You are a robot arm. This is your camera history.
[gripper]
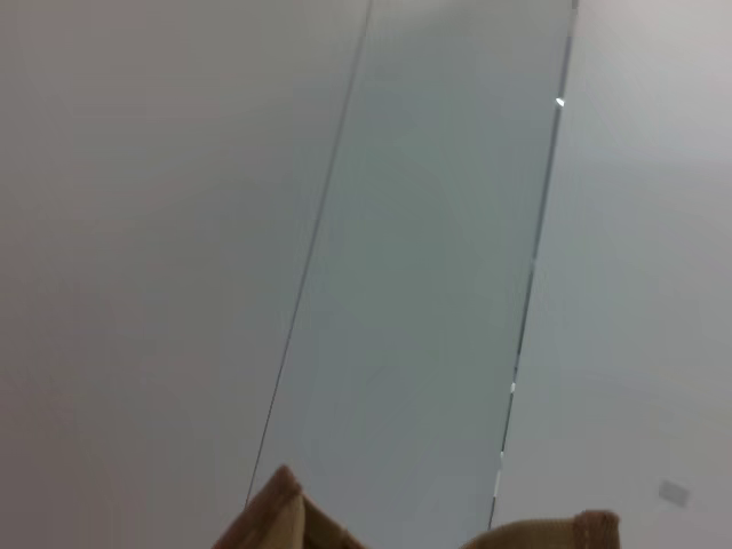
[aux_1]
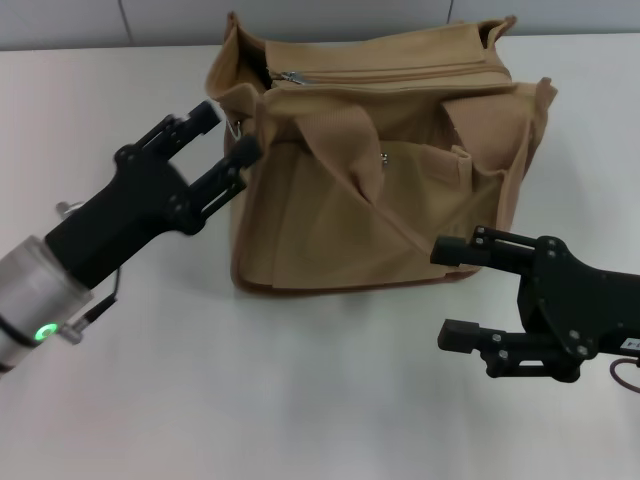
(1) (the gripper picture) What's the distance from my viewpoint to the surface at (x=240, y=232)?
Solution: 22.1 in
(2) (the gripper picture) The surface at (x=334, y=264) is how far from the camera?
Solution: 25.6 in
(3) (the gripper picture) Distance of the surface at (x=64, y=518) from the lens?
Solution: 17.4 in
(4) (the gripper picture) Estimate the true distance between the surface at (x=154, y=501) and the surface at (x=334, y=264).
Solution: 10.3 in
